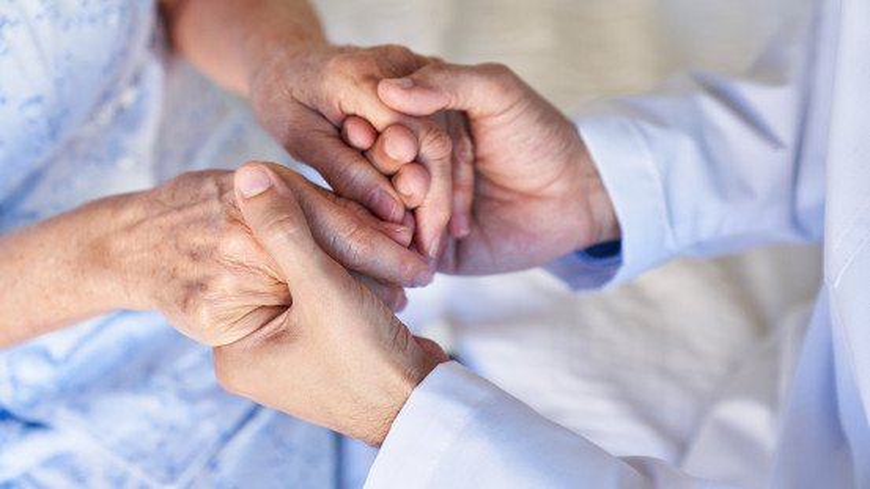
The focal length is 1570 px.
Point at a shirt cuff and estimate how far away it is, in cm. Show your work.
Location: (626, 200)
Endpoints: (620, 282), (623, 113)
Size in the image = √((623 - 620)² + (282 - 113)²) = 169 px
Actual size ≈ 9.0 cm
Distance = focal length · actual size / size in the image = 1570 · 9.0 / 169 = 83.6 cm
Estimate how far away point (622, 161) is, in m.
0.84
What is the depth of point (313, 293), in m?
0.67
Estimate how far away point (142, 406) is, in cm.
78.5
